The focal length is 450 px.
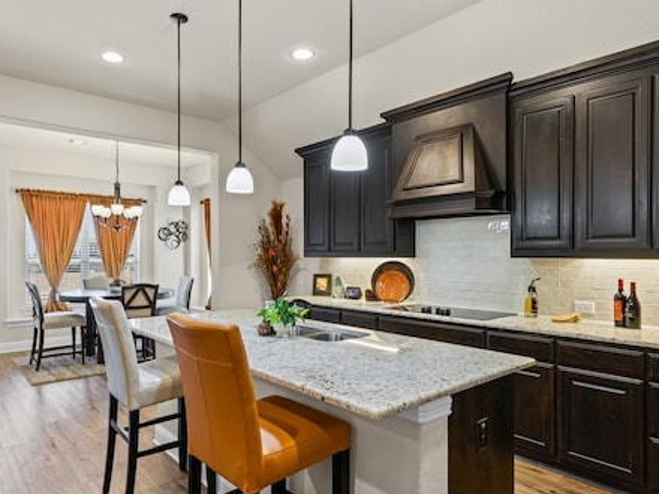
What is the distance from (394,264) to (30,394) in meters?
3.91

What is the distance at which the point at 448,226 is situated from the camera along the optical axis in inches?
164

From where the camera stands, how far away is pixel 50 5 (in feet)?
8.94

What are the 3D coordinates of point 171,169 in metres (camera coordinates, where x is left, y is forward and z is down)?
(2.87, 7.82, -1.39)

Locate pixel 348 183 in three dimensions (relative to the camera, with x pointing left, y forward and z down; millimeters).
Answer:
(-170, 4640, -650)

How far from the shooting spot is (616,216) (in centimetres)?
293

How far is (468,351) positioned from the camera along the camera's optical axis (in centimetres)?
230

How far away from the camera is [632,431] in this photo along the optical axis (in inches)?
106

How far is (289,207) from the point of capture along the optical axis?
577 centimetres

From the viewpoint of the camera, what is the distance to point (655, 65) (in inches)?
108

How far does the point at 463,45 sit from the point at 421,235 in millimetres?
1706

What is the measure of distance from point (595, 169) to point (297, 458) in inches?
99.6

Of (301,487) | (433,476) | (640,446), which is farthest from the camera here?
(640,446)

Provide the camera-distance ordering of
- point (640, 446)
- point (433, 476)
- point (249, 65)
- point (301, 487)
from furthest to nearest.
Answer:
1. point (249, 65)
2. point (640, 446)
3. point (301, 487)
4. point (433, 476)

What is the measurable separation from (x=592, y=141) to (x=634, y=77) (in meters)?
0.40

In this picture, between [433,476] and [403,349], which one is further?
[403,349]

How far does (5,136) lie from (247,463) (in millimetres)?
6101

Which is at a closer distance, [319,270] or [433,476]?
[433,476]

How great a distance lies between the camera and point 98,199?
23.1ft

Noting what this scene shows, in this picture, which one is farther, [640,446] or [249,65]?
[249,65]

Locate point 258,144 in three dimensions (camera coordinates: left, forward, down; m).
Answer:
(0.89, 5.42, -1.25)

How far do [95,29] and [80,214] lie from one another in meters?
4.50

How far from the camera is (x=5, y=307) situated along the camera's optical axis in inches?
236
